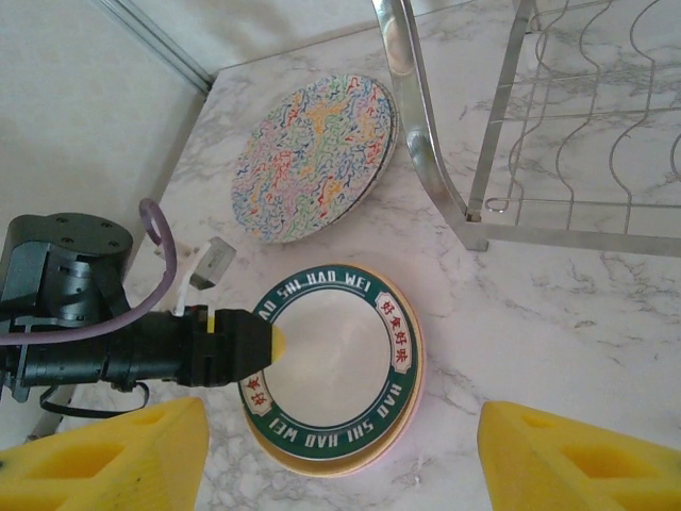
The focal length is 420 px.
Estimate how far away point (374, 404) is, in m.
0.376
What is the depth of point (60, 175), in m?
0.695
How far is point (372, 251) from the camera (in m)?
0.459
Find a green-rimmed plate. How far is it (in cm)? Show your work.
Location: (342, 383)
Opposite edges: (311, 459), (352, 267)
Apparent span = √((352 - 311)² + (459 - 267)²) = 196 px
True span ≈ 18.0 cm
Distance = focal length · true span / apparent span = 420 · 18.0 / 196 = 38.6 cm
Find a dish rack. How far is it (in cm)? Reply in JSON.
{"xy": [578, 170], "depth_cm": 37.2}
